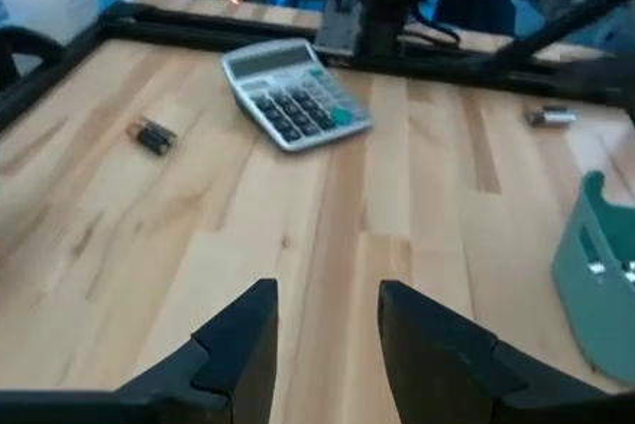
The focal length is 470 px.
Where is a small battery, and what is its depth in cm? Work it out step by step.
Position in the image: (553, 116)
Edge pixels: (525, 116), (576, 116)
Apparent size = 576 - 525 = 51 px
Actual size ~ 5.6 cm
Distance from the camera = focal length * actual size / apparent size = 470 * 5.6 / 51 = 51.6 cm
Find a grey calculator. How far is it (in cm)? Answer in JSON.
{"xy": [290, 94], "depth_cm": 51.5}
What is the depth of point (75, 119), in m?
0.495
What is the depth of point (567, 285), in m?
0.340
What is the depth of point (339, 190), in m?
0.435
